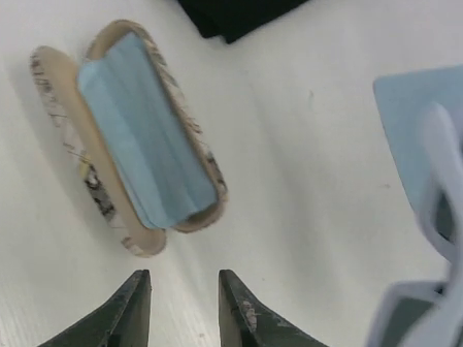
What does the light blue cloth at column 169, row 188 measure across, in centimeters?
That'd be about 5.8 cm.

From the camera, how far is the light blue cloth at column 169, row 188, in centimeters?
About 30.2 cm from the camera.

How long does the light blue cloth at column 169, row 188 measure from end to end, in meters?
Roughly 0.134 m.

